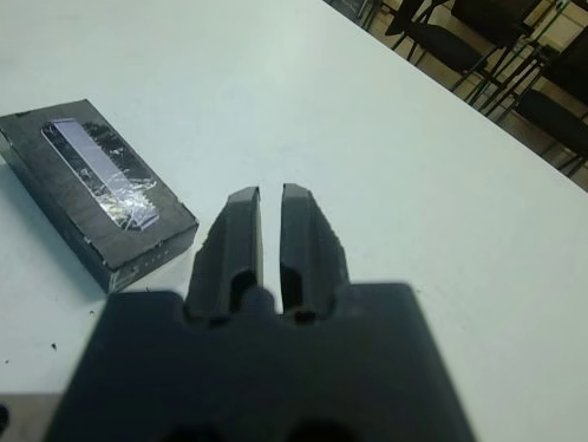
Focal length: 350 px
Operator: Wider than 10 centimeters? I mean the box at 124,223. (yes/no)
Robot: no
Operator: how long is the box at 124,223 actually, not in the image
I need it in cm. Tell me briefly.
Robot: It comes to about 11.5 centimeters.
